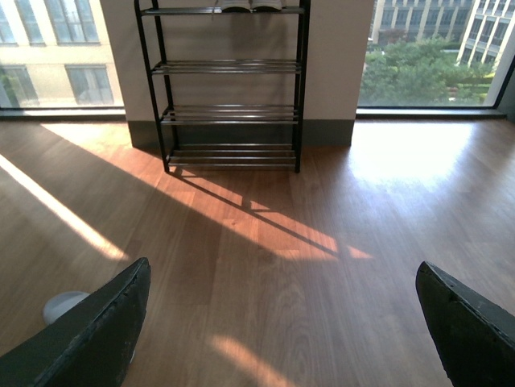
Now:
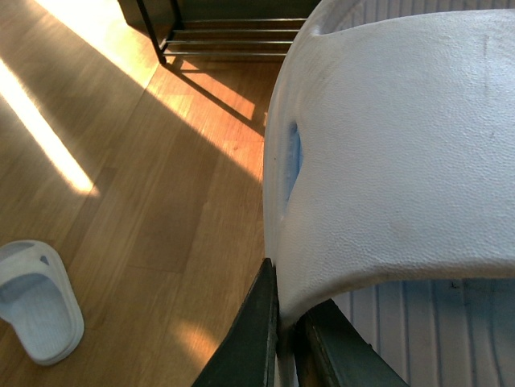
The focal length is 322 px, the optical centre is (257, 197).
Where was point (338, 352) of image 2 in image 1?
on the gripper
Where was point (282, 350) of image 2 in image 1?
on the gripper
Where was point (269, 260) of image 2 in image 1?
on the gripper
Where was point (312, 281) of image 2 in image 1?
moved
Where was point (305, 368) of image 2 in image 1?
on the gripper
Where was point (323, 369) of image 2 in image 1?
on the gripper
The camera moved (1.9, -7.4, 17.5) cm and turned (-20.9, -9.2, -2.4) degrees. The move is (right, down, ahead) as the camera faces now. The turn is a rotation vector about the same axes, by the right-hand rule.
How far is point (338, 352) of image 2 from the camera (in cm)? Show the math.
Same point in image 1: it moves with the camera, so can't triangulate
Depth by eye ≈ 6.1 cm
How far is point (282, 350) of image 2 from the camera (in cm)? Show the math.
Same point in image 1: it moves with the camera, so can't triangulate
Depth by eye ≈ 7.7 cm
